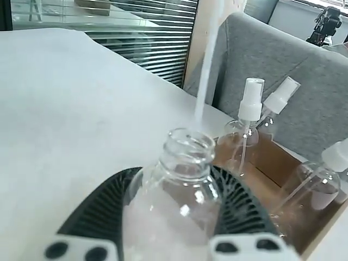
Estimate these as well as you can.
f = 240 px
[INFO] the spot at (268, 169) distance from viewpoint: 35.6 centimeters
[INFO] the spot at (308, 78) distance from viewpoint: 37.0 centimeters
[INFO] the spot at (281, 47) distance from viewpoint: 39.4 centimeters
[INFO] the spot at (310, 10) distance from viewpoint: 186.0 centimeters
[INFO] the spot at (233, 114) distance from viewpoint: 49.5 centimeters
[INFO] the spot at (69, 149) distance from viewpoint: 30.5 centimeters
